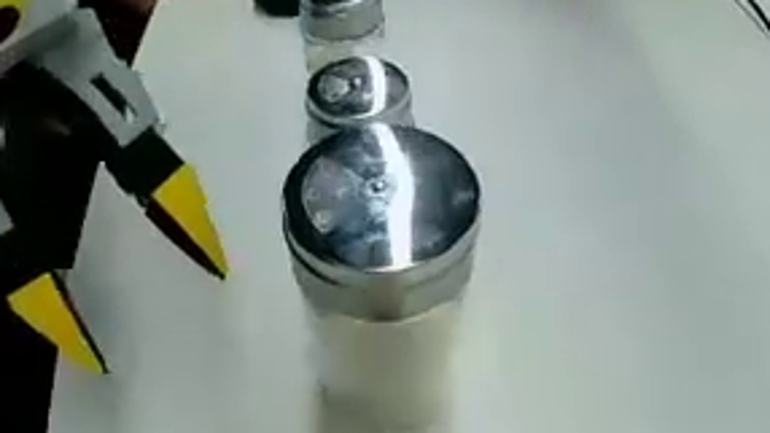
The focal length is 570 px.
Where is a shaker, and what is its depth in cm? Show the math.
Location: (354, 90)
Edge pixels: (304, 104), (408, 86)
Apparent span = sqrt((408 - 304)^2 + (104 - 86)^2) = 106 px
Actual span: about 4.3 cm
Distance = focal length * actual span / apparent span = 570 * 4.3 / 106 = 23.1 cm
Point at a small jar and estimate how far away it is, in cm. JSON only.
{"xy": [340, 14], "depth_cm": 26.6}
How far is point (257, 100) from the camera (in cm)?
35.0
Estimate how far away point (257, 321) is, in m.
0.262
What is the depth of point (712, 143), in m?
0.344
